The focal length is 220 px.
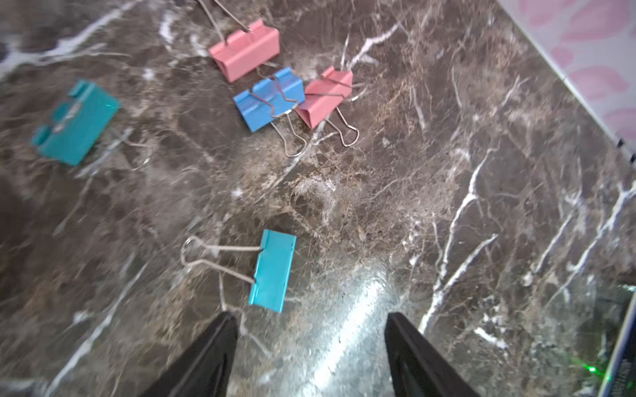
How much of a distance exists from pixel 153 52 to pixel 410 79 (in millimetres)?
229

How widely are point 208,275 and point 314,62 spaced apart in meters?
0.191

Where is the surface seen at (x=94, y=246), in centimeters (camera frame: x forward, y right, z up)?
(15.3, -14.9, -3.2)

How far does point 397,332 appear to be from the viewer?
3.45 inches

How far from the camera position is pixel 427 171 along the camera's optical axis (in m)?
0.218

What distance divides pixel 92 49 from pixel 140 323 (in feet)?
0.625

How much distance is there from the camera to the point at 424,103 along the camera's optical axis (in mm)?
225

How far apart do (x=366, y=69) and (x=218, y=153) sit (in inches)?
6.13

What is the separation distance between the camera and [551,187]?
0.832ft

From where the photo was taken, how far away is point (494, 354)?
216 millimetres

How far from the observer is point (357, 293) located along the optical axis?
191 millimetres

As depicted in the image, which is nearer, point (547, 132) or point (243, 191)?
point (243, 191)

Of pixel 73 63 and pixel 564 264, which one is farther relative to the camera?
pixel 564 264

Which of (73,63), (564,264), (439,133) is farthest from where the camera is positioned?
(564,264)

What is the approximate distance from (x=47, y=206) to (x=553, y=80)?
50.8 centimetres

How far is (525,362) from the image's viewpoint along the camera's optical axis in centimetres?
22.3

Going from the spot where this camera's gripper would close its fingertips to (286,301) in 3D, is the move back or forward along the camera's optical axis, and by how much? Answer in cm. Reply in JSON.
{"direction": "forward", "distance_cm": 8.3}

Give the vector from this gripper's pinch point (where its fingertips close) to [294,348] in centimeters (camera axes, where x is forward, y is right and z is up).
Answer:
(8.1, -1.3, -6.1)

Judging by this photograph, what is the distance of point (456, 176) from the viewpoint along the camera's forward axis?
0.226 meters

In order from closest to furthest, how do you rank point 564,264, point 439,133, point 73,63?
point 73,63 < point 439,133 < point 564,264

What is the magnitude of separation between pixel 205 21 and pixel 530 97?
353mm

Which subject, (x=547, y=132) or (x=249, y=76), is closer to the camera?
(x=249, y=76)

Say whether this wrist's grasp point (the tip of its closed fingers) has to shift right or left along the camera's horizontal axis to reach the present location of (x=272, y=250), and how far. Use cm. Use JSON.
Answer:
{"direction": "left", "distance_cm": 2.8}

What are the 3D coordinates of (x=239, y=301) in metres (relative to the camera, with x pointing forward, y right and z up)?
(0.170, -0.054, -0.075)

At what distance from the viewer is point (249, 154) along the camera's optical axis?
182mm

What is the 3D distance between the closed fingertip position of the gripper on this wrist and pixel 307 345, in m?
0.103

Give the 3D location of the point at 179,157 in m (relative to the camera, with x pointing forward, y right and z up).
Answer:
(0.170, -0.100, 0.029)
